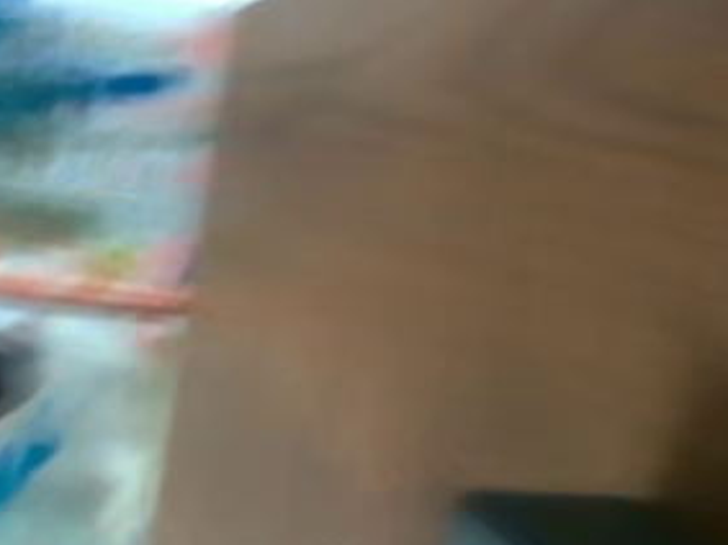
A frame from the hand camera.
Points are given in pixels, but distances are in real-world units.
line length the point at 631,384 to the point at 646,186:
74 mm.
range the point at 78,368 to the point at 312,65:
716 mm.
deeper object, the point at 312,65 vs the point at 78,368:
The point at 78,368.
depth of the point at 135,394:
1209 mm.
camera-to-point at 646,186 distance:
323 mm.
